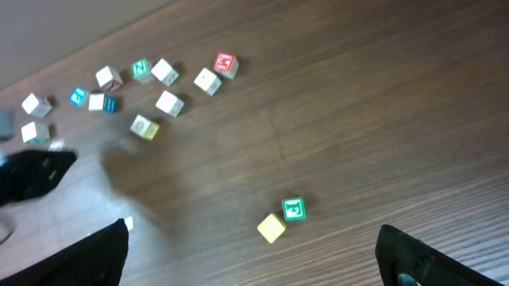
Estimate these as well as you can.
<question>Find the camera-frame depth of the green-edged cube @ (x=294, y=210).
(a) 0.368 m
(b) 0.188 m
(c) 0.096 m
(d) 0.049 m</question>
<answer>(a)</answer>
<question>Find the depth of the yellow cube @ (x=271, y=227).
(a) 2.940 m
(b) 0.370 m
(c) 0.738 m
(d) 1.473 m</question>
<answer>(b)</answer>
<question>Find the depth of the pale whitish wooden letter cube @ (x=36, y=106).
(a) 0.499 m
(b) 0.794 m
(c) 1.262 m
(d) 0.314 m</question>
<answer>(a)</answer>
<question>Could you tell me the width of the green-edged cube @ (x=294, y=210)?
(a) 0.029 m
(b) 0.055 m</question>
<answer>(a)</answer>
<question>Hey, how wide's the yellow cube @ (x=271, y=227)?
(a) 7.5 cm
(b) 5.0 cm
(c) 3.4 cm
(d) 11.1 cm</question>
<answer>(c)</answer>
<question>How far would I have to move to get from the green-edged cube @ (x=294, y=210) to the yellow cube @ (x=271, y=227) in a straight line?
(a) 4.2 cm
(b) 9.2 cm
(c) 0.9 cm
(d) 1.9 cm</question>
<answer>(a)</answer>
